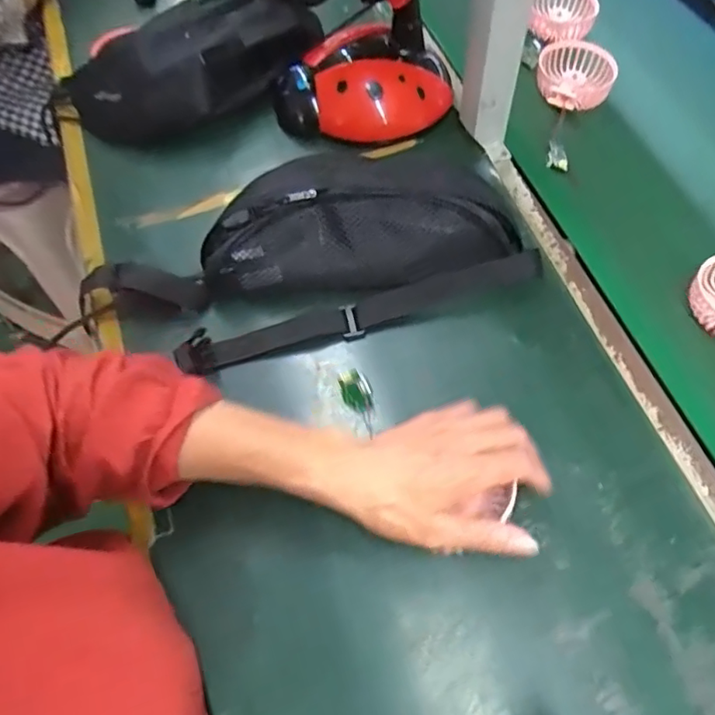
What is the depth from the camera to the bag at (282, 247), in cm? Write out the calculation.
Opposite edges: (82, 308), (476, 172)
Real size parallel to the image plane ≈ 36.0 cm
Size in the image = √((476 − 82)² + (308 − 172)²) = 417 px
Focal length ≈ 560 px
Depth = focal length × real size ÷ size in the image = 560 × 36.0 ÷ 417 = 48.3 cm
